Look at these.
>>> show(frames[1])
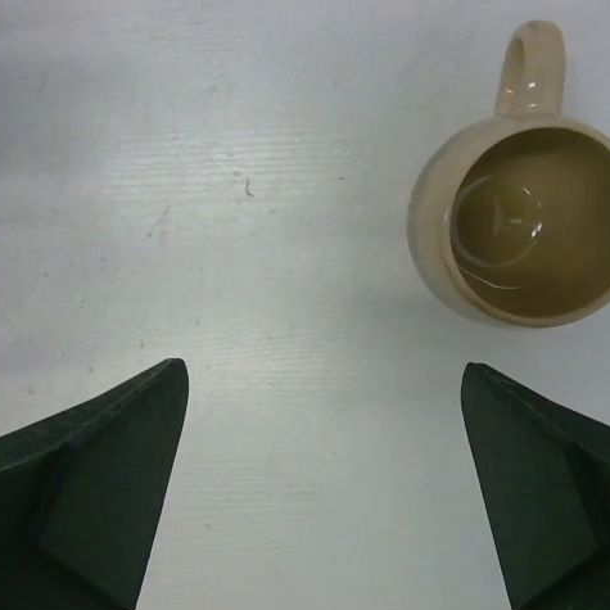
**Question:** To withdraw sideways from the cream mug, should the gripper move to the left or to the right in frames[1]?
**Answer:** Left.

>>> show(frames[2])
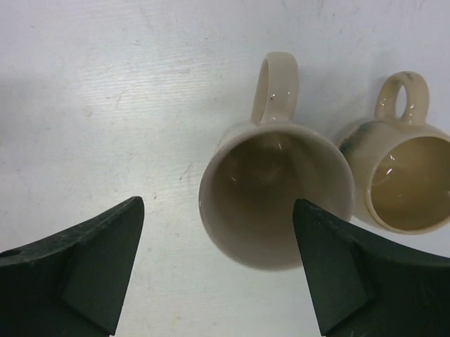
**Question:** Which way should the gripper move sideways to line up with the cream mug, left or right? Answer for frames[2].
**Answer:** Right.

